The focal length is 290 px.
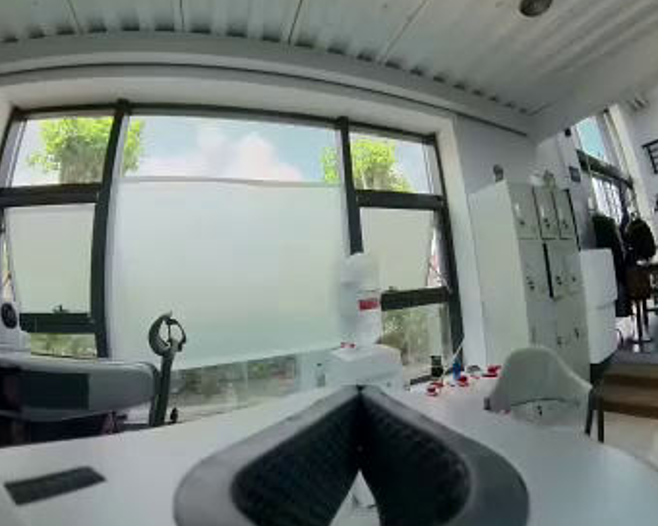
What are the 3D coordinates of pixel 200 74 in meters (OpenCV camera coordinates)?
(-0.874, -1.220, 1.665)

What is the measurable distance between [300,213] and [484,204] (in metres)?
1.385

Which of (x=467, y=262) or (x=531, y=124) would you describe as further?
(x=531, y=124)

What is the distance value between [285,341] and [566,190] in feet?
8.661

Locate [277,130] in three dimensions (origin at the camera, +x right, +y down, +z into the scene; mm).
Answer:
(-408, -1009, 2124)

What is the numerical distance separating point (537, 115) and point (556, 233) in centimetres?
156.5

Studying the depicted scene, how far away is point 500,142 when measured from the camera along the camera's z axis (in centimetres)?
245.9

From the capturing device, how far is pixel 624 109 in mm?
4072

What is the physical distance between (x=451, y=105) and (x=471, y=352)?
7.011 ft

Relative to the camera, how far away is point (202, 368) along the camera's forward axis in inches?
71.95

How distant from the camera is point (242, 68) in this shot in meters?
1.741

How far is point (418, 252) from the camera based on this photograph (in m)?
2.378

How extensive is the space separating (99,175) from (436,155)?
270.5cm

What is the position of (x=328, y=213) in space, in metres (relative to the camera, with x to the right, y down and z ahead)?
(-0.011, -0.367, 2.170)

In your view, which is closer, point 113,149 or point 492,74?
point 113,149

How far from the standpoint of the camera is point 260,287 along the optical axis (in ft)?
6.495

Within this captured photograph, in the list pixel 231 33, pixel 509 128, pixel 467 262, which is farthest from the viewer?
pixel 509 128

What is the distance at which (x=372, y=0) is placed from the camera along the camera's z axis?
1393mm

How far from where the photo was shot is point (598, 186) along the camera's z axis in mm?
3689

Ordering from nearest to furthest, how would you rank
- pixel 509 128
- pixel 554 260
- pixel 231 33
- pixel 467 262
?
pixel 231 33, pixel 554 260, pixel 467 262, pixel 509 128

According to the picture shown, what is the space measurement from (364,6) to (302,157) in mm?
1135

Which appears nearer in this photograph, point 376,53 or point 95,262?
point 95,262

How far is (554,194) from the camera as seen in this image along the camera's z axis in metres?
1.964
